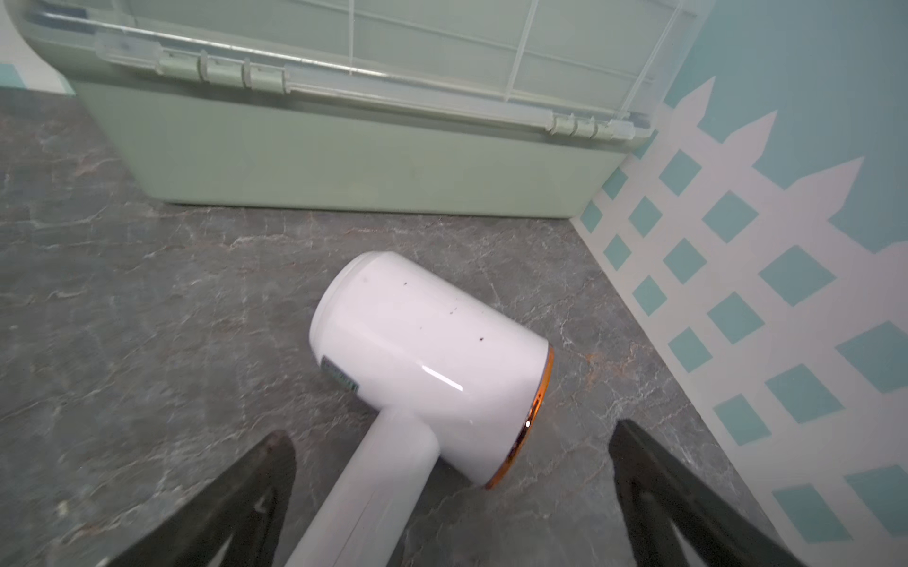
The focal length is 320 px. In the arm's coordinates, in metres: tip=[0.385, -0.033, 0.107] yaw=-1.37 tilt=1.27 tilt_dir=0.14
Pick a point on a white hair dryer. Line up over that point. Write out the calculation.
White hair dryer: pixel (449, 369)
Going straight down, the gripper lands at: (418, 504)
Gap right in the picture ≈ 0.005 m
Gap up in the picture ≈ 0.042 m
Picture right, in the arm's axes = (cos(yaw), sin(yaw)) = (cos(-1.37), sin(-1.37)) = (0.199, -0.980)
Picture up, in the arm's axes = (-sin(yaw), cos(yaw)) = (0.980, 0.199)
Move = gap right × picture right + gap up × picture up = 0.005 × (0.199, -0.980) + 0.042 × (0.980, 0.199) = (0.042, 0.003) m
Goal = tip + move = (0.385, -0.033) + (0.042, 0.003) = (0.427, -0.030) m
Distance to move = √(0.042² + 0.003²) = 0.042 m
Lined up to begin with (within 0.02 m)? 0.042 ≥ 0.02, so no
